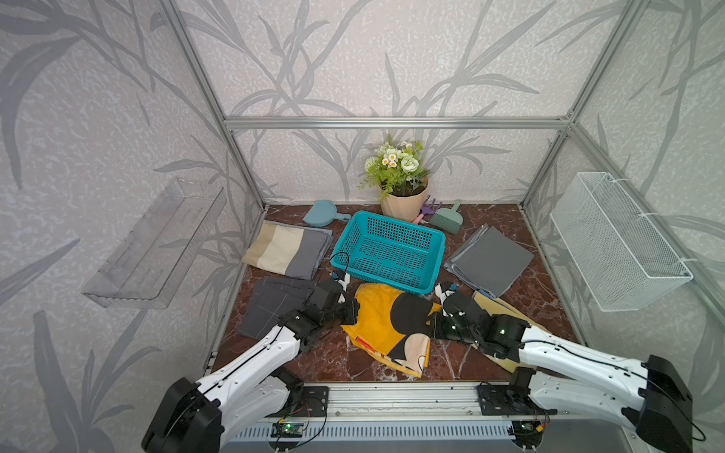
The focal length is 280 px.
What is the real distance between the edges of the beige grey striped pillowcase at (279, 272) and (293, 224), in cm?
20.5
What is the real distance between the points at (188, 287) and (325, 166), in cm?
62.9
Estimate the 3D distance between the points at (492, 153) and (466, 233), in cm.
32.9
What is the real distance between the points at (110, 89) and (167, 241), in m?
0.367
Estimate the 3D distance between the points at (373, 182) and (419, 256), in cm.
32.5
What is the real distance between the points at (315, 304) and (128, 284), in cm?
42.0
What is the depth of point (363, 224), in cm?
108.0
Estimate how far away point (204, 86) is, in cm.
84.6
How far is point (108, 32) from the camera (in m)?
0.582
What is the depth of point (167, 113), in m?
0.743
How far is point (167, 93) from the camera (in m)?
0.739
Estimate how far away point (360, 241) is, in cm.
109.1
